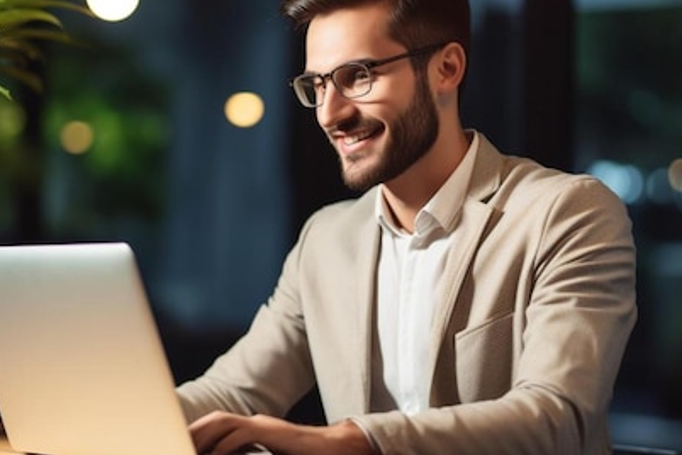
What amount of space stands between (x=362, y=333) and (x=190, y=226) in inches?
70.5

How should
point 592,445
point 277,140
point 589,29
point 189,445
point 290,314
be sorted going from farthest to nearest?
point 277,140
point 589,29
point 290,314
point 592,445
point 189,445

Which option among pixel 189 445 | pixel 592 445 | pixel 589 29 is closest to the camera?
pixel 189 445

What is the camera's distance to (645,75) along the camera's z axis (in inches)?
129

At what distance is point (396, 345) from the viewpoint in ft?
8.46

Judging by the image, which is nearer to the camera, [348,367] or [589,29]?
[348,367]

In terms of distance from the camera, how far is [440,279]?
2.52 meters

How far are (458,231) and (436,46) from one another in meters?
0.42

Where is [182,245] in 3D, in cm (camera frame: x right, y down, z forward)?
(-49, 5, 429)

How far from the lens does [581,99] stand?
11.1ft

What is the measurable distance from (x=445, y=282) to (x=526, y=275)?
0.16 meters

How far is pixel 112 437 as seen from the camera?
1862 millimetres

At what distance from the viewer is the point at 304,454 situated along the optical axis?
6.25 ft

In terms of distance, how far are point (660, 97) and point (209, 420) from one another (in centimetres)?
173

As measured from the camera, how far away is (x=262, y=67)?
402 cm

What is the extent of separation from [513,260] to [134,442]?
0.85 m

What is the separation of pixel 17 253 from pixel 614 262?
99cm

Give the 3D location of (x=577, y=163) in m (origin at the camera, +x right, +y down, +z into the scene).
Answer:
(0.58, -0.15, 3.39)

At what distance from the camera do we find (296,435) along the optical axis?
192 centimetres

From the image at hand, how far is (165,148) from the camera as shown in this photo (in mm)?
4335

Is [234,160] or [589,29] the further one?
[234,160]

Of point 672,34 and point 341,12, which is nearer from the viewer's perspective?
point 341,12

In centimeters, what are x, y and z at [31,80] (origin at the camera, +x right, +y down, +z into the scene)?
(-63, -30, 286)
